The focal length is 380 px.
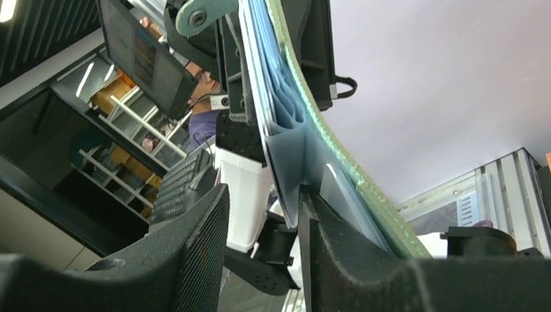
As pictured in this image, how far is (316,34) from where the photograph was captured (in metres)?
0.22

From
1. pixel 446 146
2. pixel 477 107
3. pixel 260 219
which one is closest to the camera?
pixel 260 219

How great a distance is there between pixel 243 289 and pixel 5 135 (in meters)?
2.92

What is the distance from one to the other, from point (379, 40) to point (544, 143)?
1.070ft

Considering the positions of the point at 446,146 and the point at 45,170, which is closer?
the point at 446,146

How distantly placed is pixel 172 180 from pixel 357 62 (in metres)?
0.46

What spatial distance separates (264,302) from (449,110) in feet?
8.13

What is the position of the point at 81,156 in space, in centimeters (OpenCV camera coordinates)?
(-218.5, 0.3, 433.6)

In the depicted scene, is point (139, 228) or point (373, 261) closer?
point (373, 261)

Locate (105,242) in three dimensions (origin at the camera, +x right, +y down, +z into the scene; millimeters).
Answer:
(-1789, 914, 4079)

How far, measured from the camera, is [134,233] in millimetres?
4397

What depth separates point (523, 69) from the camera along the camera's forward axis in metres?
0.57

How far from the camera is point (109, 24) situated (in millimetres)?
644

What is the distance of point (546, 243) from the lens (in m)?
0.51

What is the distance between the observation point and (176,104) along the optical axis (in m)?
0.75

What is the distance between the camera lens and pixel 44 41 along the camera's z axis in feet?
12.98

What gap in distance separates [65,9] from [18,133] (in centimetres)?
138.8

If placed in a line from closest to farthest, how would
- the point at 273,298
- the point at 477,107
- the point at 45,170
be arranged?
the point at 477,107 → the point at 273,298 → the point at 45,170

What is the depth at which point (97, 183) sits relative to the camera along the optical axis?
170.40 inches

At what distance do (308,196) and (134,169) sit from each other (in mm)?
4718

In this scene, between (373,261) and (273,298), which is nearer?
(373,261)

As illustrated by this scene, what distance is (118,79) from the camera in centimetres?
439.3

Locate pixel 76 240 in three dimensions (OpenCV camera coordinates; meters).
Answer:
(-2.016, 0.851, 3.913)
